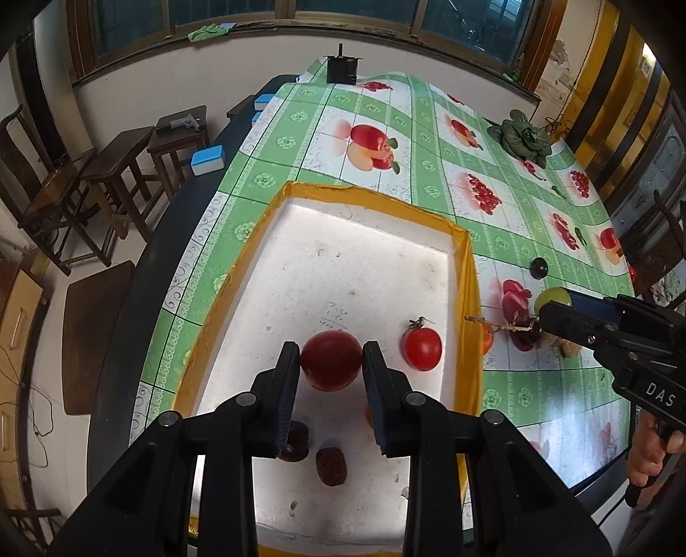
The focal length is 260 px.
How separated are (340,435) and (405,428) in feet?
0.396

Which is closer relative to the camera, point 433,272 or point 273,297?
point 273,297

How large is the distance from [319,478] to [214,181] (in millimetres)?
321

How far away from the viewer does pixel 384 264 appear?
245mm

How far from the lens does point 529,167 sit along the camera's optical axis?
0.448 metres

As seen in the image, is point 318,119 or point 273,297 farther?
point 318,119

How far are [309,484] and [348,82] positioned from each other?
567 mm

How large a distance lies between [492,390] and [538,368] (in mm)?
77

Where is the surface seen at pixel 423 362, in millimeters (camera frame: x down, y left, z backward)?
(61, -70, -183)

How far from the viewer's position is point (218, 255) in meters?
0.219

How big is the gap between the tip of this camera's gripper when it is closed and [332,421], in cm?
8.0

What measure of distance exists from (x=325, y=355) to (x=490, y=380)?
0.183 meters

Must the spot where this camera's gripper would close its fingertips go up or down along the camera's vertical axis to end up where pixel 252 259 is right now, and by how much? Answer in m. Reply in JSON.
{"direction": "up", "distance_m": 0.052}

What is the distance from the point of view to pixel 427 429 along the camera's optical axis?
6.3 cm

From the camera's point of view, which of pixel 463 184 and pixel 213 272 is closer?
pixel 213 272

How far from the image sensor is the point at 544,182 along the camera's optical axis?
43.0 cm

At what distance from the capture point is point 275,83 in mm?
484

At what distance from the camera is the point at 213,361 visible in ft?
0.584

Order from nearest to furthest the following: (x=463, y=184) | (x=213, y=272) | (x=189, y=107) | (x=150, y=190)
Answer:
(x=213, y=272) → (x=463, y=184) → (x=189, y=107) → (x=150, y=190)

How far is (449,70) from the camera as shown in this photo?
871 mm

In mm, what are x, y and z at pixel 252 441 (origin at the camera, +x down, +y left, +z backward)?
(48, 23, -66)

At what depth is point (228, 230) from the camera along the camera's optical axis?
9.15 inches

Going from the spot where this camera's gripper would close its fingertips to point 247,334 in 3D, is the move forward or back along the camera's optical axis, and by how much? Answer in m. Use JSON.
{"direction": "forward", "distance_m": 0.065}

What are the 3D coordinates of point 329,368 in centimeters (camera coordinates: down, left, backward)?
(3.9, 0.0, -11.4)

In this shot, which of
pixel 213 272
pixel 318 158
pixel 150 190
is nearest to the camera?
pixel 213 272

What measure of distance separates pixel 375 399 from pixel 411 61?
1.370 m

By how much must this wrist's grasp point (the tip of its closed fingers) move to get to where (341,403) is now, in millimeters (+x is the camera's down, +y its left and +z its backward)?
(56, -8, -50)
